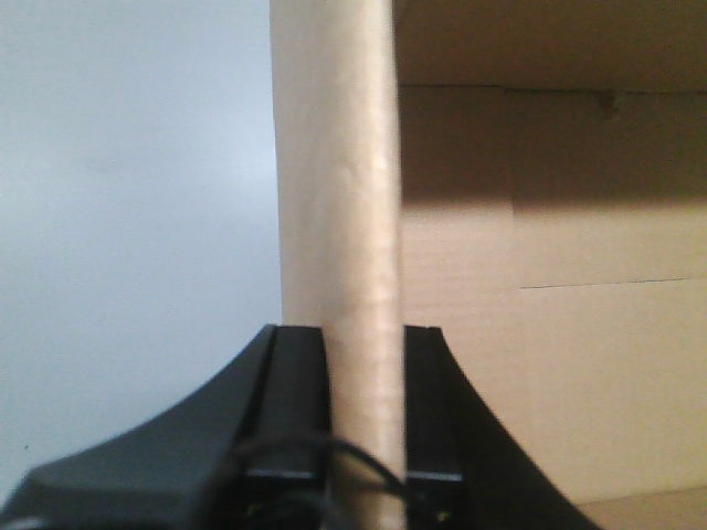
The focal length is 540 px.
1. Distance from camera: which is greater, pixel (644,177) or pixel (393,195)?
pixel (644,177)
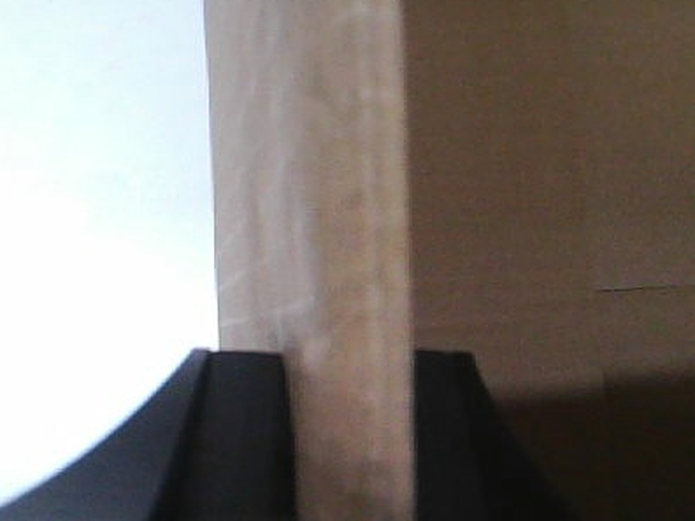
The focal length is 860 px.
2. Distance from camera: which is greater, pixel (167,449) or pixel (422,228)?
pixel (422,228)
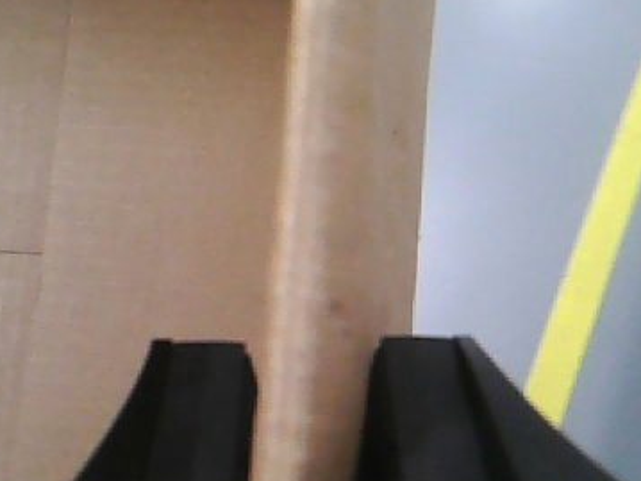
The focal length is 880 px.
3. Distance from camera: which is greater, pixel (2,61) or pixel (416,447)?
pixel (2,61)
